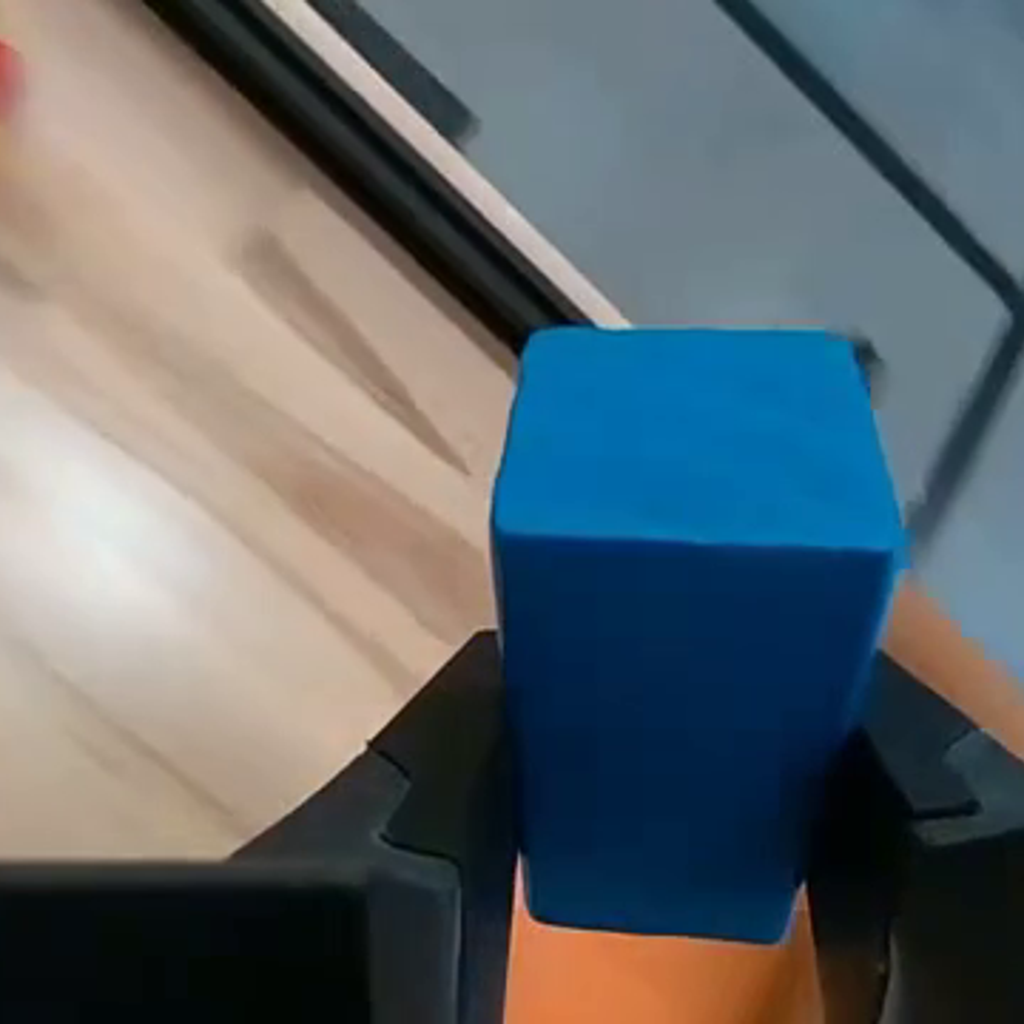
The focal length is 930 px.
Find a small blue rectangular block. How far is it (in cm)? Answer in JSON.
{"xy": [698, 627], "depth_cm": 7.1}
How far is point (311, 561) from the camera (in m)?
0.285
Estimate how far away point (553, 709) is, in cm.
7.9
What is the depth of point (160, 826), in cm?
25.3
